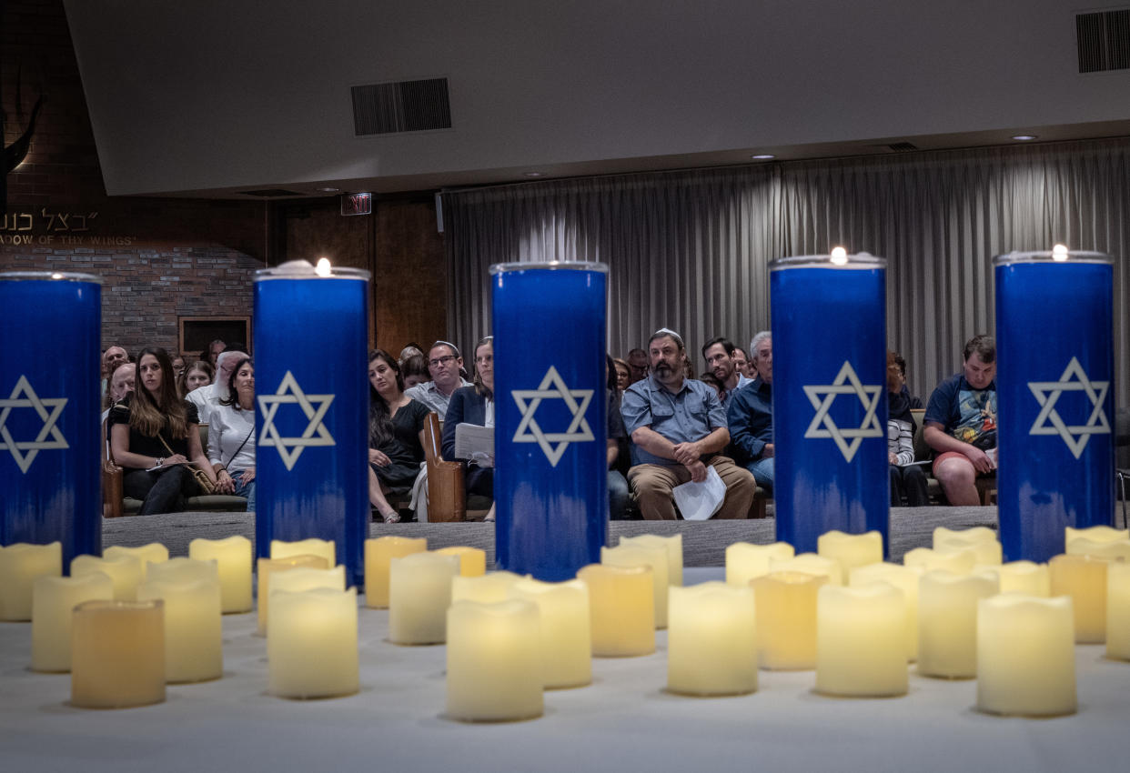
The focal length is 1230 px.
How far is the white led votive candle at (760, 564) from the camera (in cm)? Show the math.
Opposite edges: (725, 556), (794, 556)
True size ≈ 7.1 cm
Apparent size = 794 − 725 = 69 px
Distance = focal length × true size / apparent size = 1230 × 7.1 / 69 = 126.6 cm
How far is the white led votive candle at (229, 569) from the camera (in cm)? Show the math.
Opposite edges: (226, 537), (226, 614)
True size ≈ 8.6 cm
Apparent size = 614 − 537 = 77 px
Distance = focal length × true size / apparent size = 1230 × 8.6 / 77 = 137.4 cm
